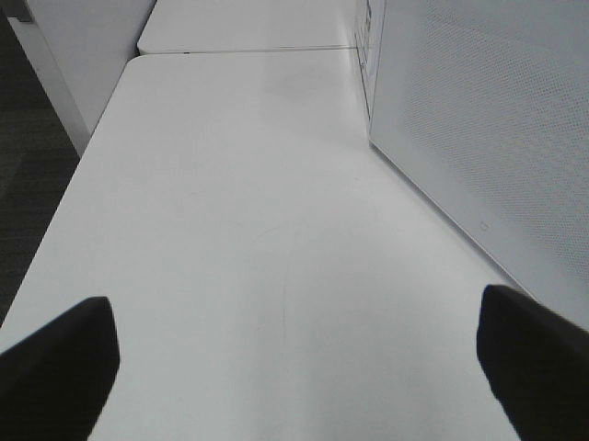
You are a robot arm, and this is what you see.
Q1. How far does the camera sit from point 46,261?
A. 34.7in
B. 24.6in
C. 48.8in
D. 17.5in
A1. D.

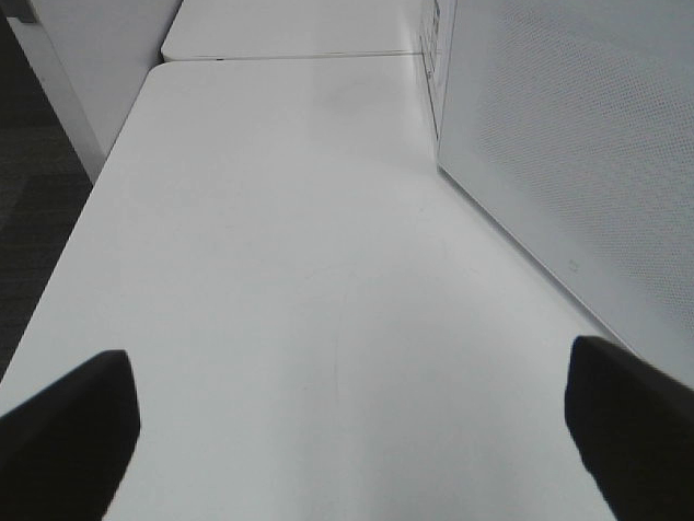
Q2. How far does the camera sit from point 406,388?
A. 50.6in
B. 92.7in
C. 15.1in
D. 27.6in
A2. C.

